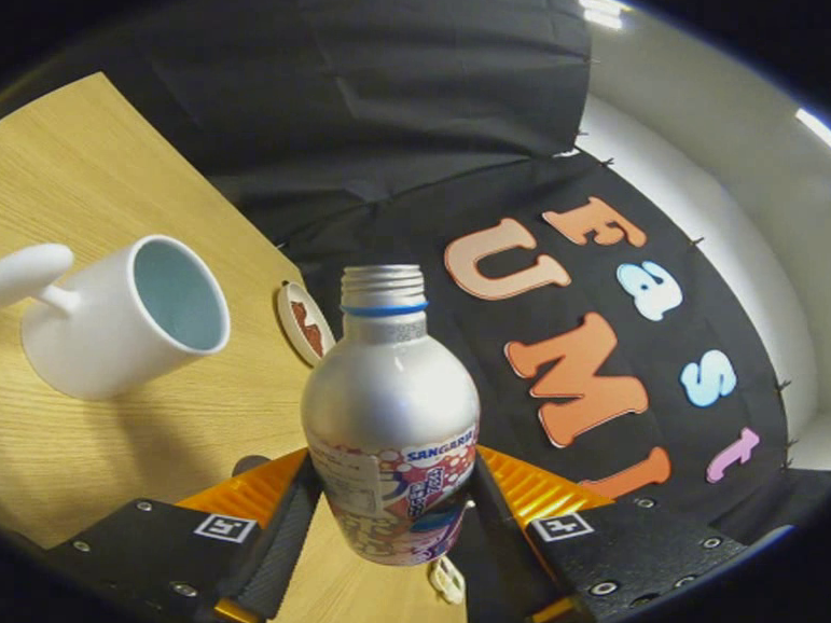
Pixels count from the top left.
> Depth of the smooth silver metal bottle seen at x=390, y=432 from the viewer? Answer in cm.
10.1 cm
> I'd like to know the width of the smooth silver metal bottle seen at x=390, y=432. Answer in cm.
6.0 cm
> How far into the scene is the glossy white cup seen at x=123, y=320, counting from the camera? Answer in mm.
118 mm
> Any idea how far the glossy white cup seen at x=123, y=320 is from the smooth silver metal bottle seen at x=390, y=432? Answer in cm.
11.9 cm
